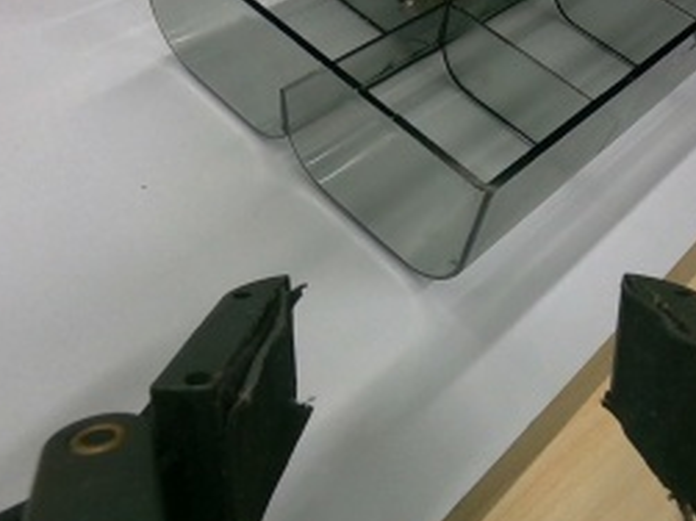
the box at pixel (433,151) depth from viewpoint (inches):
4.5
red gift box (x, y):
Not found
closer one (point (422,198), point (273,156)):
point (422,198)
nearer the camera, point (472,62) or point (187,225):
point (187,225)
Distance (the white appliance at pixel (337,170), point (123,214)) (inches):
Not visible
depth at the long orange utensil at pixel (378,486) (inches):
Long orange utensil not visible
